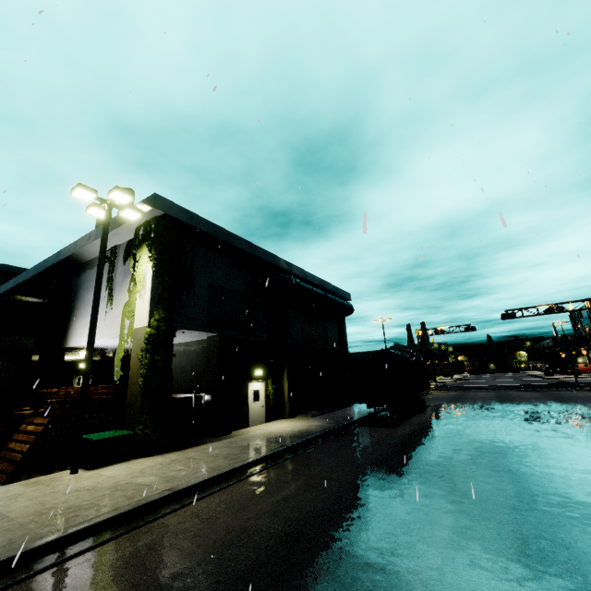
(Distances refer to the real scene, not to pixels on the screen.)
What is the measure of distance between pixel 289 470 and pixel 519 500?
600 centimetres

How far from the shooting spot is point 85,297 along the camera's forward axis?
16844mm

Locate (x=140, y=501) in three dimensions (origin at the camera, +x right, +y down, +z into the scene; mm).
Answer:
(-3554, 4742, 6789)

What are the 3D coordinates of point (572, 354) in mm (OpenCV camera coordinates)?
(35332, 7466, 37625)

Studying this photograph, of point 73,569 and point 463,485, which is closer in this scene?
point 73,569

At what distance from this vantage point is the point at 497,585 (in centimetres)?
400

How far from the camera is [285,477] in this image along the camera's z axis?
8.76 m

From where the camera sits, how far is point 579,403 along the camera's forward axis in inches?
830

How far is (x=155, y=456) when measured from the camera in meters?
11.1

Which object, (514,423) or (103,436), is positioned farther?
(514,423)

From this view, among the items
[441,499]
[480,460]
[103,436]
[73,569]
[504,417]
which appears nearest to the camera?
[73,569]

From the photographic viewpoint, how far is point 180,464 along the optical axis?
32.4ft

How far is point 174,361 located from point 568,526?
56.8 ft

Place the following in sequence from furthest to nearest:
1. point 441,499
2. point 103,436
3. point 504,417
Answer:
point 504,417, point 103,436, point 441,499

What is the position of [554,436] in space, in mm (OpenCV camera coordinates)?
(10478, 5696, 11953)

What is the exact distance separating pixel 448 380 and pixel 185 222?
6695 cm

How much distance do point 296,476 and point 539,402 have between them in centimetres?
2353

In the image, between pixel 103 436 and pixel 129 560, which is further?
pixel 103 436

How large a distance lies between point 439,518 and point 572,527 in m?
2.21

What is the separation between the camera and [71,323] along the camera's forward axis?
17.2 metres

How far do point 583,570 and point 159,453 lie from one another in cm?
1209

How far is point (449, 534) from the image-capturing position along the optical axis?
17.4 feet

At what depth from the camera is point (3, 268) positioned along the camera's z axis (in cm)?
3091
